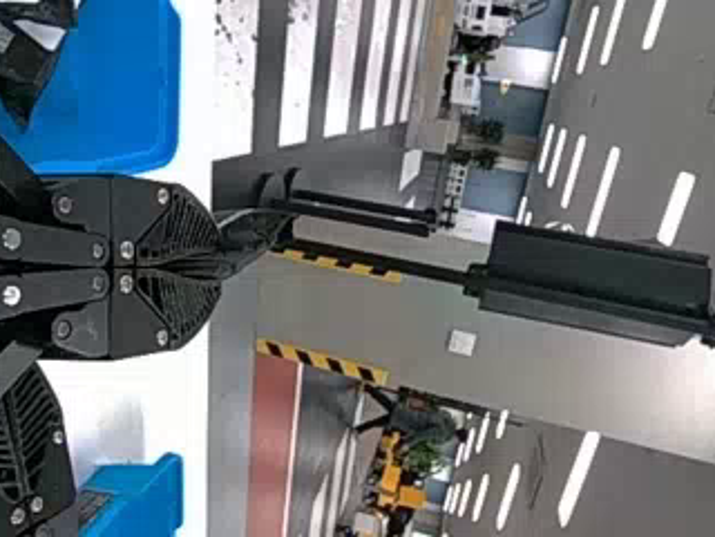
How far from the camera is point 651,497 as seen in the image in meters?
3.065

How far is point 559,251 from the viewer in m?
1.571

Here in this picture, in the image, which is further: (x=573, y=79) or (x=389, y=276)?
(x=573, y=79)

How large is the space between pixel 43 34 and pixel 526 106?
9.689m

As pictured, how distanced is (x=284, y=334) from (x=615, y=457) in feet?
9.509

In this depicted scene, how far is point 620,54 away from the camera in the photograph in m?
6.024

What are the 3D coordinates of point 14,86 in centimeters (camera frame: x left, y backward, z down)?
(18.5, -26.5, -9.9)

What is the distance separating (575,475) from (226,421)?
3.396 m

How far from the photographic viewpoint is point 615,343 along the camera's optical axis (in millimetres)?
2180

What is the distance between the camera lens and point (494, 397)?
242.6 cm

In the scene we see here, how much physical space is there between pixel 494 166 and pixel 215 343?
8.034 metres

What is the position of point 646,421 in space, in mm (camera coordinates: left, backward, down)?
(-1382, -2250, 733)

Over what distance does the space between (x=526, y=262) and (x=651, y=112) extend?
4051 mm

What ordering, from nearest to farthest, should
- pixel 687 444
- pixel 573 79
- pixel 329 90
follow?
pixel 687 444
pixel 329 90
pixel 573 79

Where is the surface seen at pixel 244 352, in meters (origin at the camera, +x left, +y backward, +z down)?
(0.592, -2.573, 0.442)

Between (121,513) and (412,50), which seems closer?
(121,513)

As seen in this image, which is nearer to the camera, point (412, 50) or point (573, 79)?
point (412, 50)

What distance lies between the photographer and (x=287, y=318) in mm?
2608

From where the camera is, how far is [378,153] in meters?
4.576

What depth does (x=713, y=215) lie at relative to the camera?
3.072 m

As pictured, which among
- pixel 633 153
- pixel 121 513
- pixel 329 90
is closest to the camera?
pixel 121 513

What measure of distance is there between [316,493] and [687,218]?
4.006 metres

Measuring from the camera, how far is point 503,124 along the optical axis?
29.791ft
